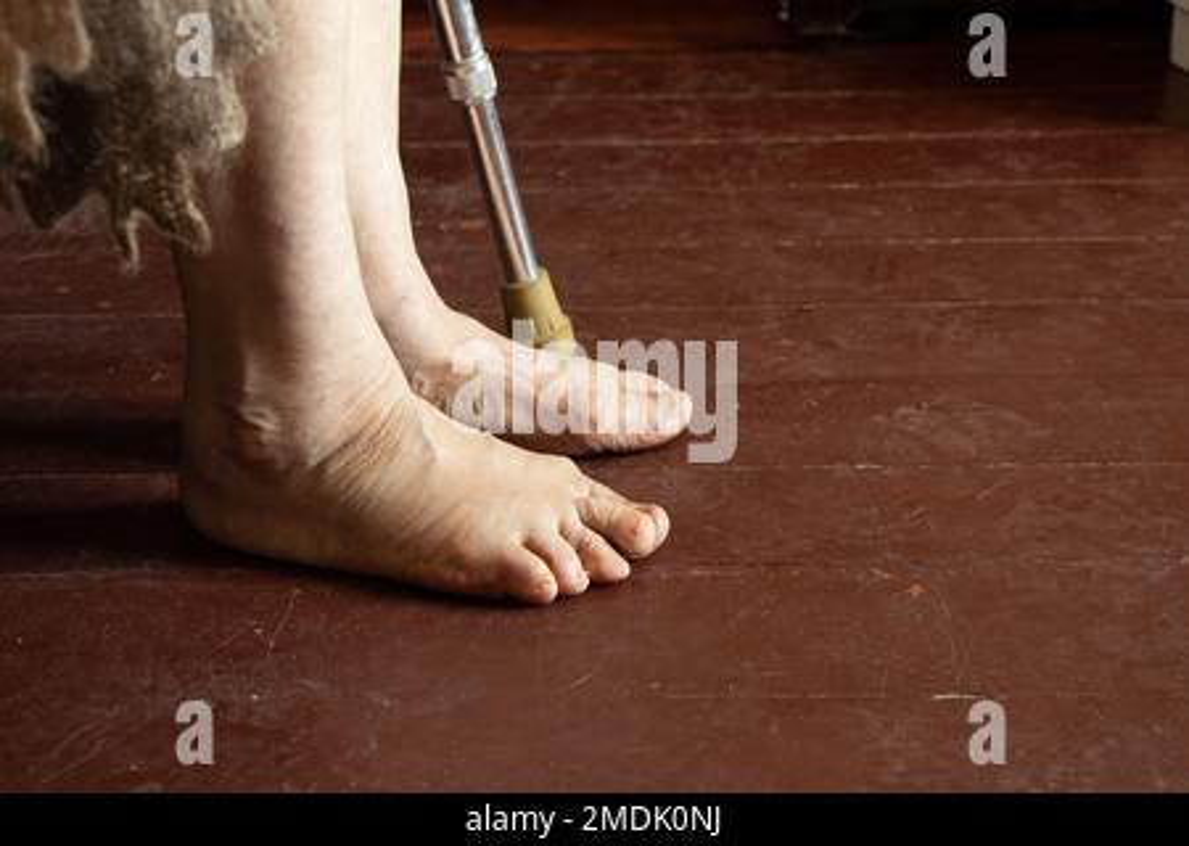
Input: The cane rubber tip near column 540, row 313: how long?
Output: 0.05 metres
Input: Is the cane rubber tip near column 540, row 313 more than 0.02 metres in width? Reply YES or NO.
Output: YES
